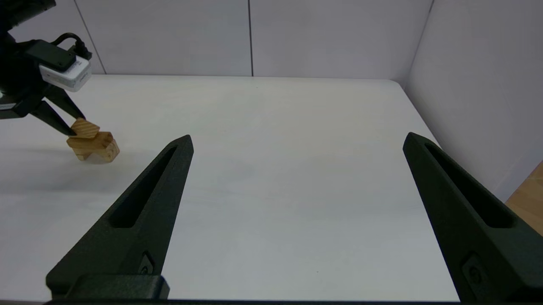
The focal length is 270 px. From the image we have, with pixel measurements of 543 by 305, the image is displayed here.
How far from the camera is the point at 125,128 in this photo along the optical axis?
50.6cm

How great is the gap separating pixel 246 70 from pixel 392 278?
54.5cm

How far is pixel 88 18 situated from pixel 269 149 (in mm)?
522

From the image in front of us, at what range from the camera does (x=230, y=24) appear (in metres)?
0.600

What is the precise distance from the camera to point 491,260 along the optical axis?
0.231 ft

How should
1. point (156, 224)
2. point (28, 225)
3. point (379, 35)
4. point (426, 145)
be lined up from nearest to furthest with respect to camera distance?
point (156, 224) < point (426, 145) < point (28, 225) < point (379, 35)

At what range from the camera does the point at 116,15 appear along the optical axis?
0.598 m

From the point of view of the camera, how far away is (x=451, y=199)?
0.287 ft

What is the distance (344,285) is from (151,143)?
1.219 ft

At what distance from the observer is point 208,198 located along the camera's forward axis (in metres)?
0.372

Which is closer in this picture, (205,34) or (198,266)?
(198,266)

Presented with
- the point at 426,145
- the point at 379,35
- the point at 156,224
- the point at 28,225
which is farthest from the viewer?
the point at 379,35

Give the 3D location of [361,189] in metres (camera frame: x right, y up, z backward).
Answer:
(0.126, -0.050, -0.384)

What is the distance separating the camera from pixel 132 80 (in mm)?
677

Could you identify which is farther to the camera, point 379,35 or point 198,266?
point 379,35

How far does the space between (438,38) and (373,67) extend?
149 millimetres

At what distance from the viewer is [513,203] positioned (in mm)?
352

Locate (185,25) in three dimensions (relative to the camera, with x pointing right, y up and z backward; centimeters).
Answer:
(-19.3, 28.7, -60.7)

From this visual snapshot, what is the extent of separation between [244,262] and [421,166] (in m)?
0.239

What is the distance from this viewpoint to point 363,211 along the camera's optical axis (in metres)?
0.355

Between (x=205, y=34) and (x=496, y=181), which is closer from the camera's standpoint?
(x=496, y=181)

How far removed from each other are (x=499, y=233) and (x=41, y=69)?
399mm

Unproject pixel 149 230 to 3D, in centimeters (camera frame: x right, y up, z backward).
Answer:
(-3.6, -2.2, -8.0)
